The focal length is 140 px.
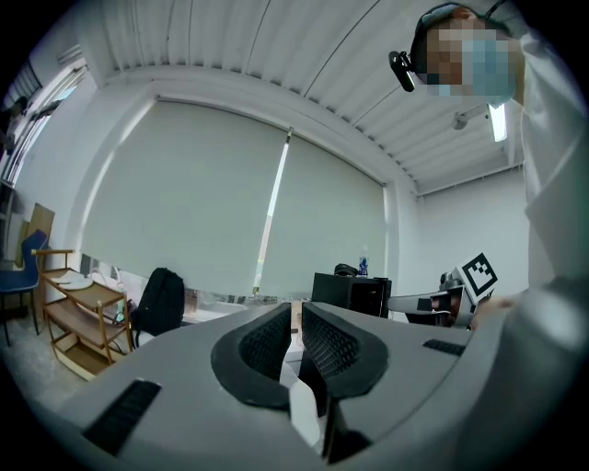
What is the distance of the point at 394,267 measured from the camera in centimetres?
170.4

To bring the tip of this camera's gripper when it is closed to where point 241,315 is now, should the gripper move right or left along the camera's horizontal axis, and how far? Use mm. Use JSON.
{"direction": "left", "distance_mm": 44}

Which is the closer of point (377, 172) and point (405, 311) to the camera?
point (405, 311)

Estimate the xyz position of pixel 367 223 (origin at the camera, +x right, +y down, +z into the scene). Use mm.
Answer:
(966, -163, 1763)

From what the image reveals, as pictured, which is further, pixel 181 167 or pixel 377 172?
pixel 377 172

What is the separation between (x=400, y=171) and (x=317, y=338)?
113.60 inches

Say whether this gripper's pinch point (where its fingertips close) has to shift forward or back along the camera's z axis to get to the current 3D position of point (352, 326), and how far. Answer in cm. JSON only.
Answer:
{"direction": "back", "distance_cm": 4.2}

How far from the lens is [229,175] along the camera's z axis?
1.098 metres

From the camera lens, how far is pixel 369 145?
1.648 meters

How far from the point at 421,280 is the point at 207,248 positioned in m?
3.301

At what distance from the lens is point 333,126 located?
1448mm

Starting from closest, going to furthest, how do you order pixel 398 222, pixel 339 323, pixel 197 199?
1. pixel 339 323
2. pixel 197 199
3. pixel 398 222

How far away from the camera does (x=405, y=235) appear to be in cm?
185.2

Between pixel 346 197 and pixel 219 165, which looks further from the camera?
pixel 346 197

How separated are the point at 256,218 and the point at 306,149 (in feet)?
3.431

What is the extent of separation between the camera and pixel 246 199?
1.141 m

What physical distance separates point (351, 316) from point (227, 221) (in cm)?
115.3

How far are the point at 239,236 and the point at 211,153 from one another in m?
0.829

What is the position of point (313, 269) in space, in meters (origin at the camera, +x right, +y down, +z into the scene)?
(0.162, 0.339, 1.309)

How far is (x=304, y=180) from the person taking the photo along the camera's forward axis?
141.7cm

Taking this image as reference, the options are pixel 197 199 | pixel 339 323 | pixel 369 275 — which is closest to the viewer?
pixel 339 323

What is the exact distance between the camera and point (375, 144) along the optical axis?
1733 mm

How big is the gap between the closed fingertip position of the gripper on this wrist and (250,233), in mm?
1088

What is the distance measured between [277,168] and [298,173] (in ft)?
0.768

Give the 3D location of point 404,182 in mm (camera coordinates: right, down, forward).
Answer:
(1995, -972, 2099)

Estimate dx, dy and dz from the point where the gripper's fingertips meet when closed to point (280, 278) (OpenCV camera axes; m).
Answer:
(-0.149, 0.322, 1.054)

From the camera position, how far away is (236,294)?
1008mm
